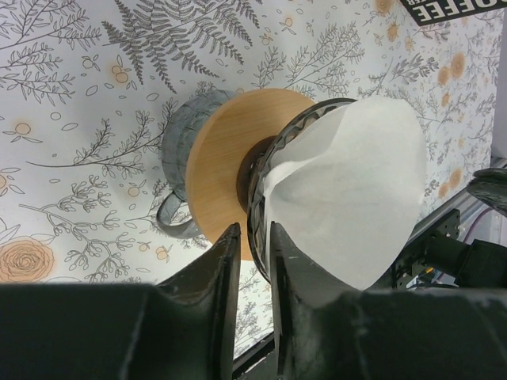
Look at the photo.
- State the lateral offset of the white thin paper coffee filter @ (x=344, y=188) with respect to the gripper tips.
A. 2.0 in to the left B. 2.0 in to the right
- B
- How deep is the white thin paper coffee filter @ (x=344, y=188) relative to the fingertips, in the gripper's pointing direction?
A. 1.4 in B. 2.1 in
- A
